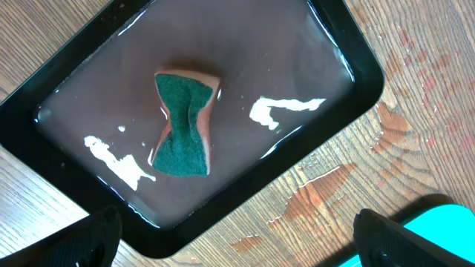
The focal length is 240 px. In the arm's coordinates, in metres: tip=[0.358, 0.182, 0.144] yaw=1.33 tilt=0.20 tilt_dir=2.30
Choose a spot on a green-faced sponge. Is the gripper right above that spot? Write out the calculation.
Green-faced sponge: at (187, 87)
Going straight down, the gripper lands at: (219, 126)
Offset right in the picture ≈ -0.027 m
Offset up in the picture ≈ 0.039 m
Picture right, in the arm's axes = (cos(yaw), sin(yaw)) = (cos(1.33), sin(1.33)) = (0.238, 0.971)
Picture up, in the arm's axes = (-sin(yaw), cos(yaw)) = (-0.971, 0.238)
Move = offset right × picture right + offset up × picture up = -0.027 × (0.238, 0.971) + 0.039 × (-0.971, 0.238) = (-0.044, -0.017) m
Goal = tip + move = (0.358, 0.182) + (-0.044, -0.017) = (0.314, 0.165) m
Length of the move = √((-0.044)² + (-0.017)²) = 0.047 m
Lined up (within 0.02 m)? 0.047 ≥ 0.02, so no
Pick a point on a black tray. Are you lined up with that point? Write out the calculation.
Black tray: at (157, 242)
Going straight down, the gripper lands at: (219, 126)
Offset right in the picture ≈ -0.065 m
Offset up in the picture ≈ -0.116 m
Picture right, in the arm's axes = (cos(yaw), sin(yaw)) = (cos(1.33), sin(1.33)) = (0.238, 0.971)
Picture up, in the arm's axes = (-sin(yaw), cos(yaw)) = (-0.971, 0.238)
Move = offset right × picture right + offset up × picture up = -0.065 × (0.238, 0.971) + (-0.116) × (-0.971, 0.238) = (0.097, -0.091) m
Goal = tip + move = (0.358, 0.182) + (0.097, -0.091) = (0.455, 0.091) m
Length of the move = √(0.097² + (-0.091)²) = 0.133 m
Lined up (within 0.02 m)? 0.133 ≥ 0.02, so no
